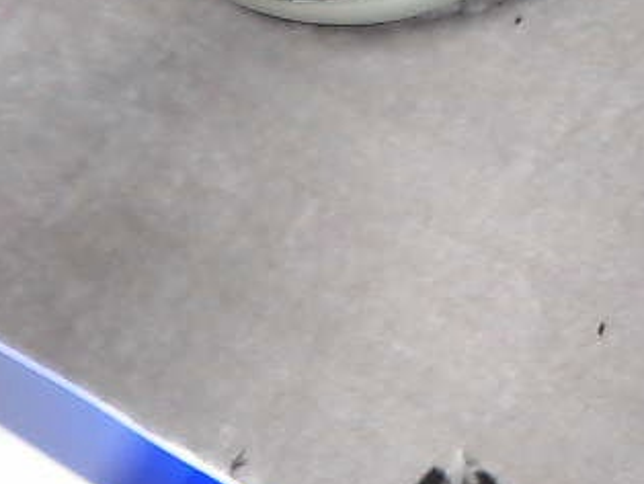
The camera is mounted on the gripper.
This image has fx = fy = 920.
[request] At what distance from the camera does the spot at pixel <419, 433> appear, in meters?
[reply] 0.372 m.
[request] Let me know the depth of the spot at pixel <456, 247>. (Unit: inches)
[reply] 15.9 in.
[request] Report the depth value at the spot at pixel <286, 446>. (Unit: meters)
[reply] 0.382 m.
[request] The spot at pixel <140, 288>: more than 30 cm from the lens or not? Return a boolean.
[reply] True
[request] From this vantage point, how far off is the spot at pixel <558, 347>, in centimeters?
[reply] 37.5 cm.
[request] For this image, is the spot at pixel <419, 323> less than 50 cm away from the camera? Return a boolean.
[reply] True
